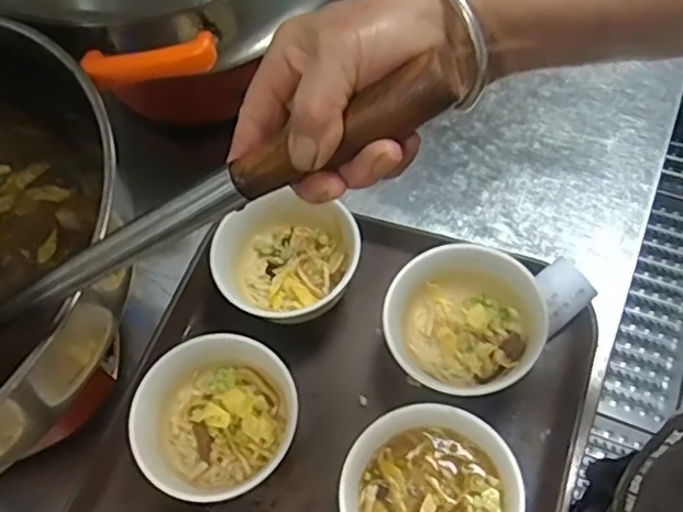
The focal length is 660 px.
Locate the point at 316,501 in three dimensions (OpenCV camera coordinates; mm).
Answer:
(-22, 210, 563)

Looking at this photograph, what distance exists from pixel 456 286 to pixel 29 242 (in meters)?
0.35

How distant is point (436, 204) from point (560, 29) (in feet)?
1.31

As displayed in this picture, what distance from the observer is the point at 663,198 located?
1.63m

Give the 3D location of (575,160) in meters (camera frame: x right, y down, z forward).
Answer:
(0.246, -0.100, 0.695)

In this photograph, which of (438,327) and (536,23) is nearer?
(536,23)

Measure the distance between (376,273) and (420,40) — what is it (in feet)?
1.22

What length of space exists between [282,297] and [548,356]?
0.24 m

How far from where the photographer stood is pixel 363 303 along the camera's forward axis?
0.62 m

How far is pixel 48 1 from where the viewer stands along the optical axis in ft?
1.85

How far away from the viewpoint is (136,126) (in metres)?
0.79

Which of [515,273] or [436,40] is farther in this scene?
[515,273]

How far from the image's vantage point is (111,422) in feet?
2.21

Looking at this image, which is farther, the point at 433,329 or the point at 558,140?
the point at 558,140

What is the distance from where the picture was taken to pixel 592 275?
25.59 inches

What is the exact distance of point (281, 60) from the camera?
0.978 ft

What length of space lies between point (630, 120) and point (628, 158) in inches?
2.17

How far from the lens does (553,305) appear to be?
574 mm

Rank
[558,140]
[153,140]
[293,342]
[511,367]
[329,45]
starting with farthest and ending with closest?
1. [153,140]
2. [558,140]
3. [293,342]
4. [511,367]
5. [329,45]

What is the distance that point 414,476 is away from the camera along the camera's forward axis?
0.50 metres

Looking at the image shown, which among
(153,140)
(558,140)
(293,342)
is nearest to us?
(293,342)

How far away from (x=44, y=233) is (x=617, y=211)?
531 mm

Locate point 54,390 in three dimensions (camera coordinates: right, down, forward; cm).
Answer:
(-21.1, 9.9, 49.2)
